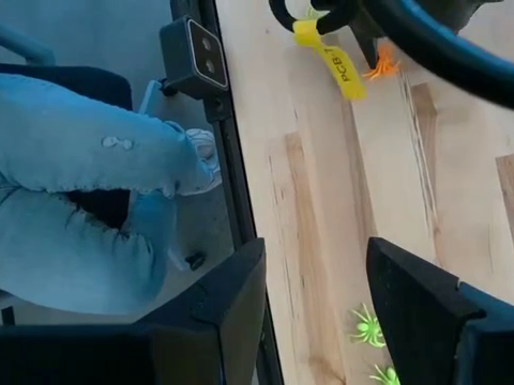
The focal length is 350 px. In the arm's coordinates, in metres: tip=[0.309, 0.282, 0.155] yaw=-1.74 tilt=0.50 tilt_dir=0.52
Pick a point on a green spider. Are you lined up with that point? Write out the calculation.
Green spider: at (371, 336)
Spot straight below the gripper: (372, 221)
Error right in the picture ≈ 0.000 m
Error up in the picture ≈ -0.086 m
Picture right, in the arm's axes = (cos(yaw), sin(yaw)) = (cos(-1.74), sin(-1.74)) = (-0.168, -0.986)
Picture up, in the arm's axes = (-sin(yaw), cos(yaw)) = (0.986, -0.168)
Move = error right × picture right + error up × picture up = 0.000 × (-0.168, -0.986) + (-0.086) × (0.986, -0.168) = (-0.085, 0.014) m
Goal = tip + move = (0.309, 0.282) + (-0.085, 0.014) = (0.224, 0.296) m
Distance to move = √((-0.085)² + 0.014²) = 0.086 m
Lined up (within 0.02 m)? 0.086 ≥ 0.02, so no
